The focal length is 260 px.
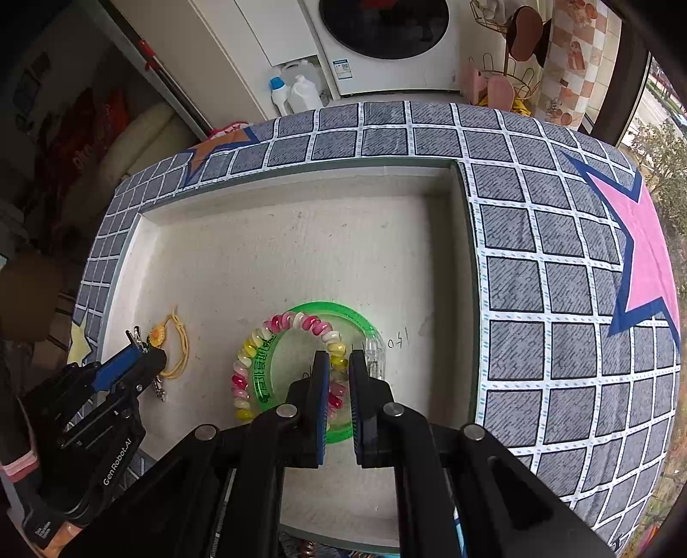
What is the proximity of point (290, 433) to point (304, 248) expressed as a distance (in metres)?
0.126

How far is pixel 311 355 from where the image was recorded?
0.147 m

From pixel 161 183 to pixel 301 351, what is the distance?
304 mm

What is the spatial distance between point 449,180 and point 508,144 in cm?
9.3

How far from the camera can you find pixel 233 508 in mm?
38

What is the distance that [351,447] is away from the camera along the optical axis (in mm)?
128

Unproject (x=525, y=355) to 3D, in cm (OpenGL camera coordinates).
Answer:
(10.8, -3.6, -11.9)

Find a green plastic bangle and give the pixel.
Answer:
(359, 316)

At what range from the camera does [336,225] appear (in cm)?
17.3

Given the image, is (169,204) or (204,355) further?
(169,204)

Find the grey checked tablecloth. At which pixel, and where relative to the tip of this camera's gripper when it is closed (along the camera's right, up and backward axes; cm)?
[558,279], offset (14.0, 4.5, 0.6)

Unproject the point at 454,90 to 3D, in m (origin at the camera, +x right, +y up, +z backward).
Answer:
(0.553, 0.950, -0.872)

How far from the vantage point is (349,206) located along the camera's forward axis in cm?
17.5

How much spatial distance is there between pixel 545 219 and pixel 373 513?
0.716 feet

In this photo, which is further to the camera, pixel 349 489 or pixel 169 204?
pixel 169 204

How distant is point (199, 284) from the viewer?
7.53 inches

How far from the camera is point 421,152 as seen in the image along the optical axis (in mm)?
177

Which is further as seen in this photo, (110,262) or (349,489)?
(110,262)

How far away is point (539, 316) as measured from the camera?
122 mm
